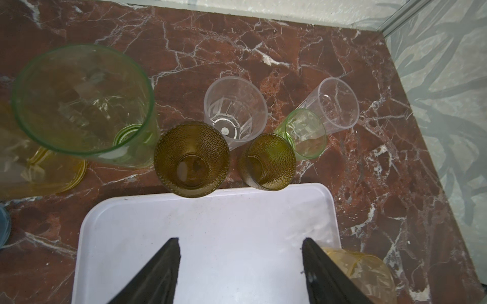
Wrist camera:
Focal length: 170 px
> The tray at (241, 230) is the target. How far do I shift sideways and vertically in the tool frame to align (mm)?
2 millimetres to the left / 138 millimetres down
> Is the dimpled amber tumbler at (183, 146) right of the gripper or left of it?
Left
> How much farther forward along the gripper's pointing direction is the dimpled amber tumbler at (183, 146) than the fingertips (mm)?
Roughly 136 millimetres
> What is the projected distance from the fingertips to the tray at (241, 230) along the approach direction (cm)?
Roughly 12.5 centimetres
